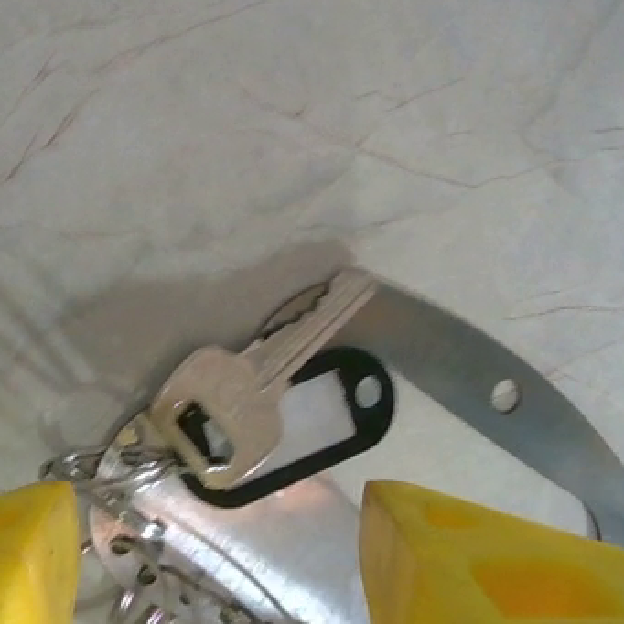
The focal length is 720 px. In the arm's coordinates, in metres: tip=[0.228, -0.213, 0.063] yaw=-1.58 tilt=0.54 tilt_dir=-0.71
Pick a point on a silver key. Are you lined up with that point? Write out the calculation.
Silver key: pixel (220, 394)
Going straight down, the gripper lands at: (128, 423)
Offset right in the picture ≈ 0.017 m
Offset up in the picture ≈ 0.005 m
Picture right, in the arm's axes = (cos(yaw), sin(yaw)) = (cos(-1.58), sin(-1.58)) = (-0.009, -1.000)
Picture up, in the arm's axes = (-sin(yaw), cos(yaw)) = (1.000, -0.009)
Move = offset right × picture right + offset up × picture up = 0.017 × (-0.009, -1.000) + 0.005 × (1.000, -0.009) = (0.005, -0.017) m
New position = tip + move = (0.228, -0.213) + (0.005, -0.017) = (0.233, -0.230) m
Distance to move = √(0.005² + (-0.017)²) = 0.018 m
Lined up (within 0.02 m)? 0.018 < 0.02, so yes
